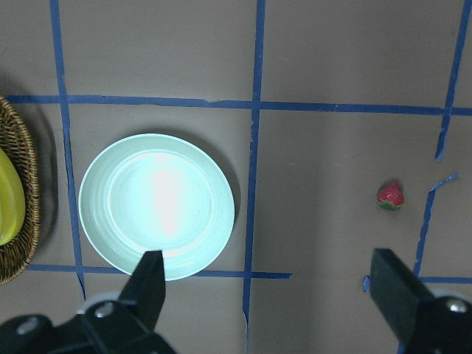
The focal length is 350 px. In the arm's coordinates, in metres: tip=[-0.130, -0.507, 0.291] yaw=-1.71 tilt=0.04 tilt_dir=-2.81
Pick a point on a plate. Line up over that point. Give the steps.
Plate: at (155, 207)
Where the gripper would land: (252, 151)
Offset right in the image: about -0.127 m
Offset up in the image: about -0.071 m
Image right, in the arm's axes = (cos(yaw), sin(yaw)) = (cos(-1.71), sin(-1.71)) = (-0.139, -0.990)
Image up, in the arm's axes = (-sin(yaw), cos(yaw)) = (0.990, -0.139)
Move = offset right * image right + offset up * image up = -0.127 * (-0.139, -0.990) + (-0.071) * (0.990, -0.139) = (-0.053, 0.136) m
Target = tip + move = (-0.130, -0.507) + (-0.053, 0.136) = (-0.183, -0.371) m
Length of the move = sqrt((-0.053)^2 + 0.136^2) = 0.146 m
Lined up before moving (within 0.02 m)? 0.146 >= 0.02, so no
